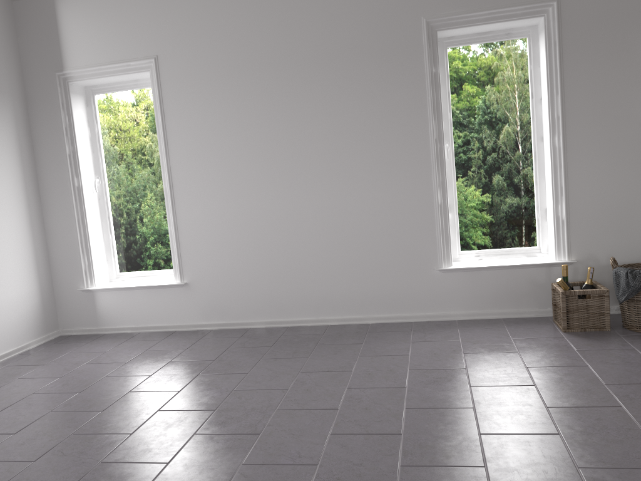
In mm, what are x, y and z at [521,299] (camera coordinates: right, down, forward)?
(1385, 404, 3831)

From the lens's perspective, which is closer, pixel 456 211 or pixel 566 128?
pixel 566 128

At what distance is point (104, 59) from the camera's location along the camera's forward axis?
13.8ft

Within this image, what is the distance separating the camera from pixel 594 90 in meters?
3.59

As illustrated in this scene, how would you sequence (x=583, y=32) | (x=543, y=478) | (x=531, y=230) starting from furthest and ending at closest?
(x=531, y=230), (x=583, y=32), (x=543, y=478)

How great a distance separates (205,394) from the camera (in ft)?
9.59

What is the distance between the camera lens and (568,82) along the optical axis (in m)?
3.61

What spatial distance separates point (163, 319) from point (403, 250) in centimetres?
195

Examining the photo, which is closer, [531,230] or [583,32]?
[583,32]

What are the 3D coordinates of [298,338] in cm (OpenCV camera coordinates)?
(-15, 67, 381)

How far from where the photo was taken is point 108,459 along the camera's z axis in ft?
7.49

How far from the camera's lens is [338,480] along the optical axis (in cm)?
196

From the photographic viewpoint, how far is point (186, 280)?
4.28m

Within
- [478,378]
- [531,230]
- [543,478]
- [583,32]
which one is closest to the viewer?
[543,478]

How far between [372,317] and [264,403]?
1482 mm

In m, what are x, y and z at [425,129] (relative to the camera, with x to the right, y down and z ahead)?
(0.72, -0.76, 3.82)

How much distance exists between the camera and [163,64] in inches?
162

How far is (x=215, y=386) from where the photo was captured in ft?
9.91

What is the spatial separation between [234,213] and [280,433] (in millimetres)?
2091

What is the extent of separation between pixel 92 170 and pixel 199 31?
1.46 meters

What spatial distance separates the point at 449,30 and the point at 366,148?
960 mm

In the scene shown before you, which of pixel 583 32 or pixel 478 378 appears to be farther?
pixel 583 32

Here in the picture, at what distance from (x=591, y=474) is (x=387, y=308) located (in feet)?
7.26
